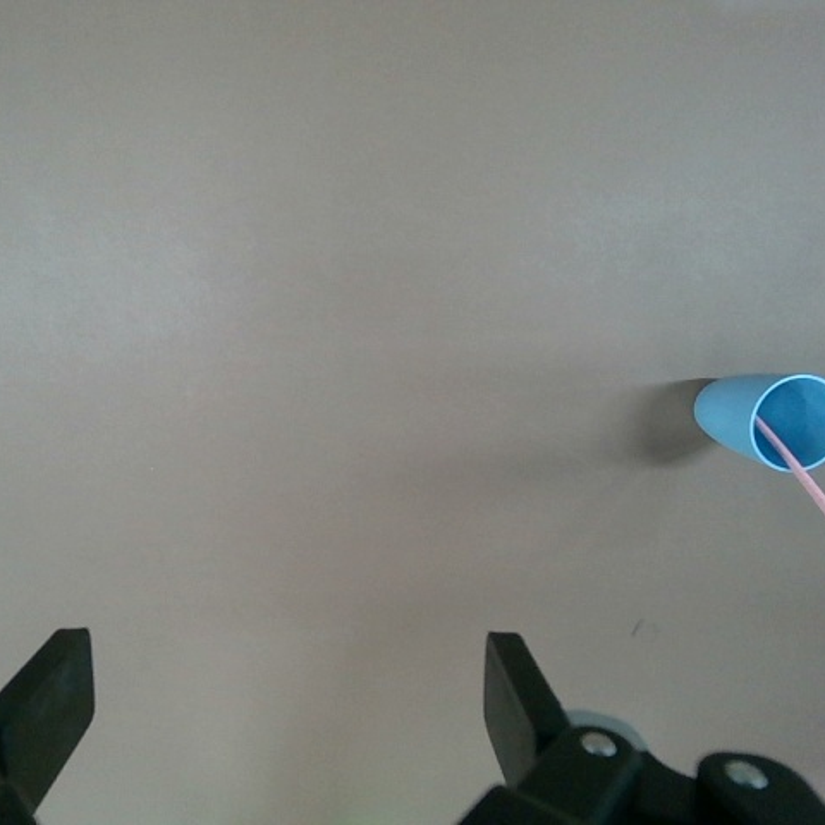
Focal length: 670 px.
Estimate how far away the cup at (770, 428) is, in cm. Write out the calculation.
Actual size ≈ 7.6 cm
Edge pixels: (769, 374), (772, 469)
Size in pixels = √((772 - 769)² + (469 - 374)²) = 95 px
Depth = focal length × actual size / size in pixels = 670 × 7.6 / 95 = 53.6 cm
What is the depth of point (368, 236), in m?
0.596
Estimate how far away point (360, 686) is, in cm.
65.9
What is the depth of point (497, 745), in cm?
14.0
